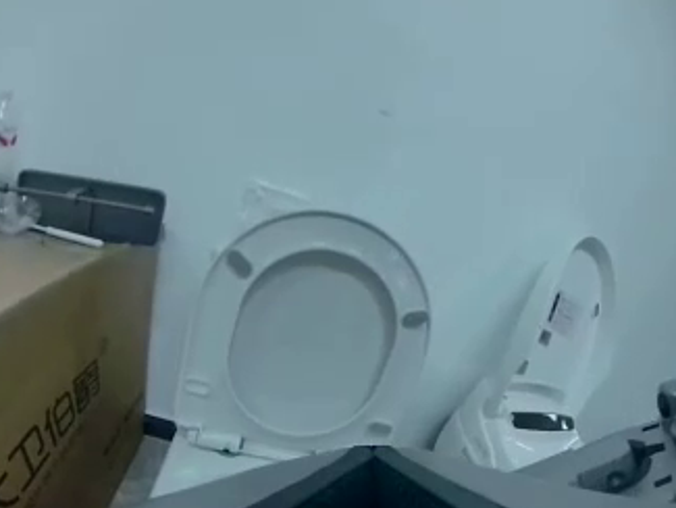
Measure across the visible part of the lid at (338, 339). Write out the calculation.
Real span: about 35.6 cm
Opposite edges: (193, 311), (424, 357)
Span in pixels = sqrt((424 - 193)^2 + (357 - 311)^2) = 236 px
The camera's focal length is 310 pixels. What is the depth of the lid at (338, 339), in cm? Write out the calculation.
Depth = focal length * real span / span in pixels = 310 * 35.6 / 236 = 46.8 cm
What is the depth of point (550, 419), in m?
0.786
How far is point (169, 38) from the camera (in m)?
0.494
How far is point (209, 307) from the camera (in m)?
0.410
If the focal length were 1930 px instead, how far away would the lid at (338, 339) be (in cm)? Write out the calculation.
Depth = focal length * real span / span in pixels = 1930 * 35.6 / 236 = 291.1 cm
